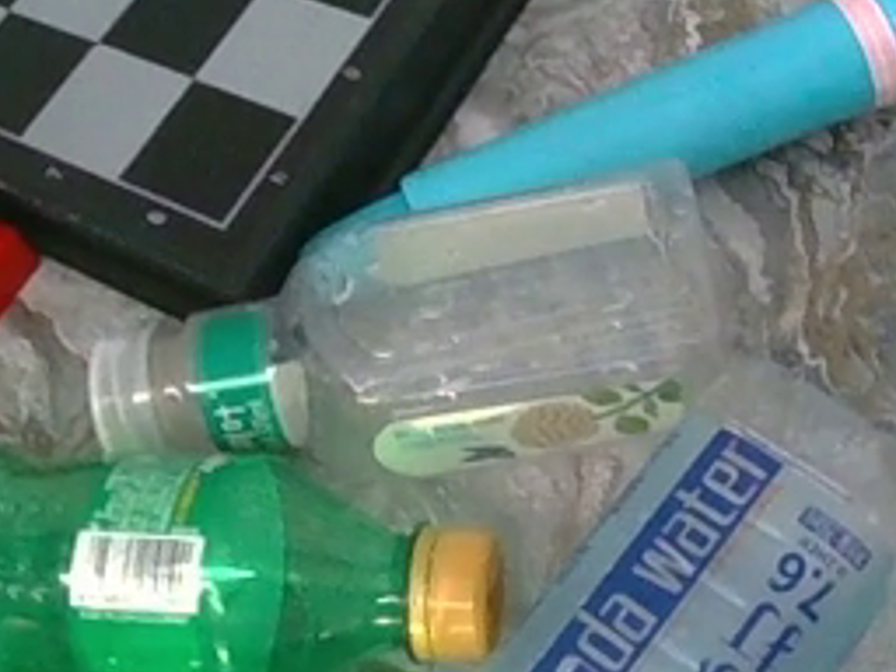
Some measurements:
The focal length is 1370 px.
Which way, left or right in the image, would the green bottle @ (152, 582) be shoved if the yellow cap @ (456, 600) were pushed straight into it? left
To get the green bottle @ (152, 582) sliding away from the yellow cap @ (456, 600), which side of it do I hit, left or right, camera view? right
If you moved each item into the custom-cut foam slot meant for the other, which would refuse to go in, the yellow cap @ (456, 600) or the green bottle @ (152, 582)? the green bottle
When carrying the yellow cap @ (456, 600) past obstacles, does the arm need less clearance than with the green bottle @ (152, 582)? yes
